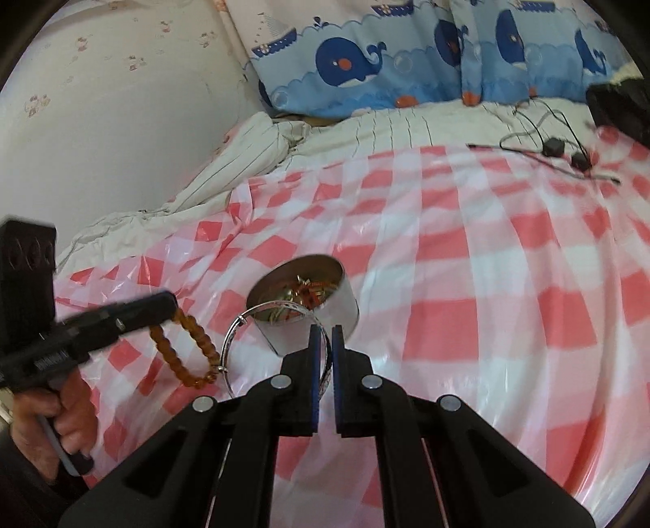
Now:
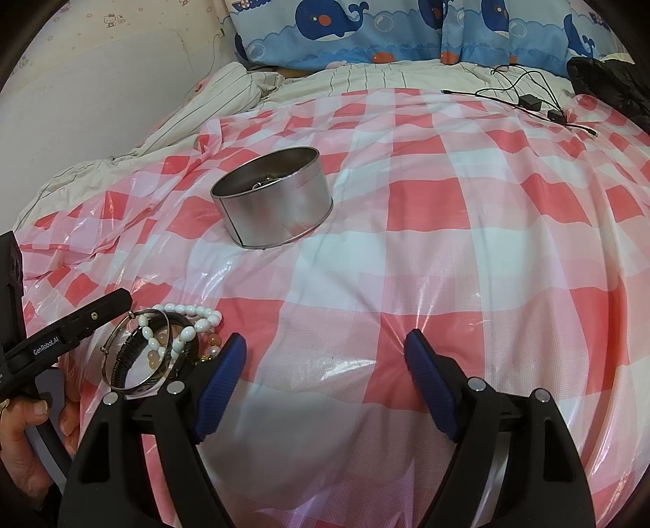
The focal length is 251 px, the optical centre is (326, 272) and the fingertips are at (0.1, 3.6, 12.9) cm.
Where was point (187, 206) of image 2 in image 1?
[224, 301]
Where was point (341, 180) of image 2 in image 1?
[368, 285]
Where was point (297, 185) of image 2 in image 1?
[328, 313]
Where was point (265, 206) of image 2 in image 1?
[299, 333]
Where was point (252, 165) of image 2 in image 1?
[284, 267]
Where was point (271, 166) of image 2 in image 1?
[302, 267]
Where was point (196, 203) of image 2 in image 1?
[233, 300]
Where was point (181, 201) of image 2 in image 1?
[219, 292]
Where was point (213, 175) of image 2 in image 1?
[247, 267]
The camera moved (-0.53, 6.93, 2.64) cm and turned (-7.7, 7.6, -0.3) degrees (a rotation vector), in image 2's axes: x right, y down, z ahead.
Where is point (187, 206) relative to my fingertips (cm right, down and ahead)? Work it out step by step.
In image 1: (224, 301)
Lens distortion: too large to triangulate
Estimated depth: about 23.6 cm
Right of the camera: about -15.2 cm
Down from the camera: about -7.2 cm
Offset = (right, down, depth) - fingertips = (-15.2, -7.2, 23.6) - (0.1, 3.6, 12.9) = (-15.3, -10.8, 10.7) cm
Between the fingers? no
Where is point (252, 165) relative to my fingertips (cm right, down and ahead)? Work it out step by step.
In image 1: (284, 267)
Lens distortion: too large to triangulate
Estimated depth: about 23.1 cm
Right of the camera: about -7.6 cm
Down from the camera: about -10.9 cm
Offset = (right, down, depth) - fingertips = (-7.6, -10.9, 23.1) - (0.1, 3.6, 12.9) = (-7.7, -14.5, 10.2) cm
Between the fingers? no
